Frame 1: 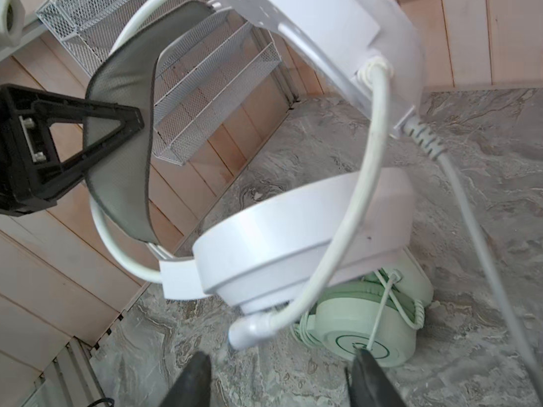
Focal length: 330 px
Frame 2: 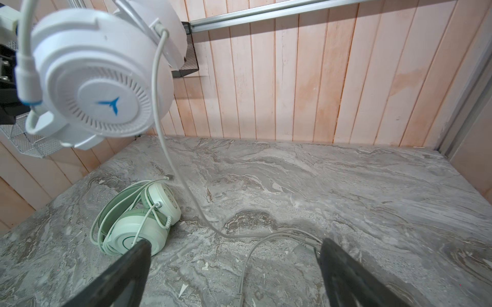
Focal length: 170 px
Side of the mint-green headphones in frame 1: right.
